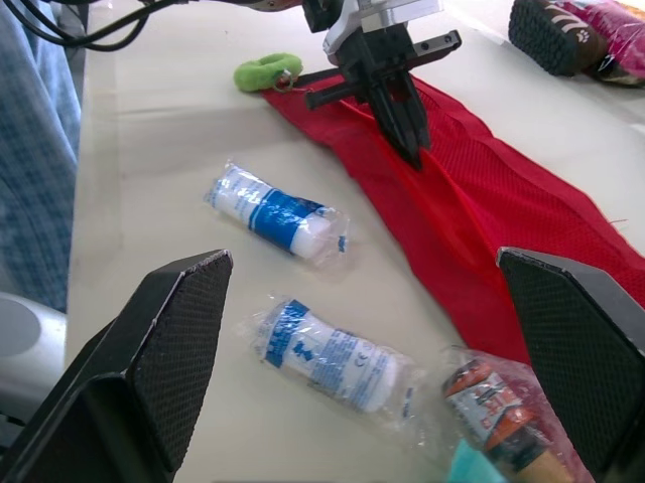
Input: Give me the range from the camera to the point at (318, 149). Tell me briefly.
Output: About 0.338 metres from the camera.
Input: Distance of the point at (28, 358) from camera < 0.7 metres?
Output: Yep
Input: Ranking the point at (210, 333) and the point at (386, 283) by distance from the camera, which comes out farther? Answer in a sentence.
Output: The point at (386, 283) is more distant.
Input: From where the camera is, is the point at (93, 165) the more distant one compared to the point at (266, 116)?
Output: Nope
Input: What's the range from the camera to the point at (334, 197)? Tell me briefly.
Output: Estimated at 0.298 metres.
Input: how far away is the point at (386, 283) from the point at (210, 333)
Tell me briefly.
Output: Just about 0.174 metres.
